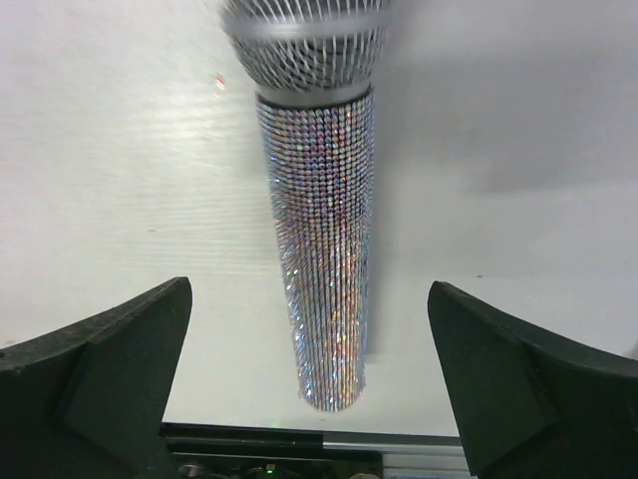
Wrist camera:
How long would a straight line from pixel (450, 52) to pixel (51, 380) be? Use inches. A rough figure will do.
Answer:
6 inches
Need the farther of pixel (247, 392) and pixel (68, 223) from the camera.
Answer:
pixel (247, 392)
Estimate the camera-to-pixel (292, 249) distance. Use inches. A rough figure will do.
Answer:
6 inches
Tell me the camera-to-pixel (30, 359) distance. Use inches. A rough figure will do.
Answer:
3 inches
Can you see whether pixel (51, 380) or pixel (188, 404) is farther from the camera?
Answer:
pixel (188, 404)
